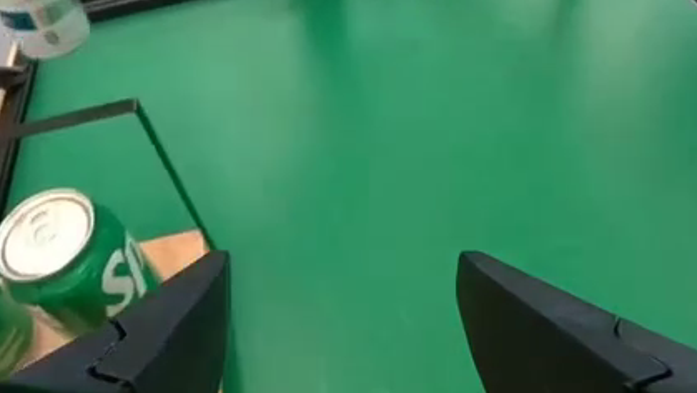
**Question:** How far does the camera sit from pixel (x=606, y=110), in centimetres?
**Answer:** Roughly 53.5 cm

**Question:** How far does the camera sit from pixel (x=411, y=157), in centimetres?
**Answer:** Roughly 51.8 cm

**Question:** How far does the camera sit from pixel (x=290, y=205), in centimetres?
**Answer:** Roughly 50.0 cm

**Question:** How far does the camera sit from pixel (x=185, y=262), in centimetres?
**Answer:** Roughly 40.4 cm

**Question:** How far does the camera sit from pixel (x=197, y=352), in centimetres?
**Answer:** Roughly 8.0 cm

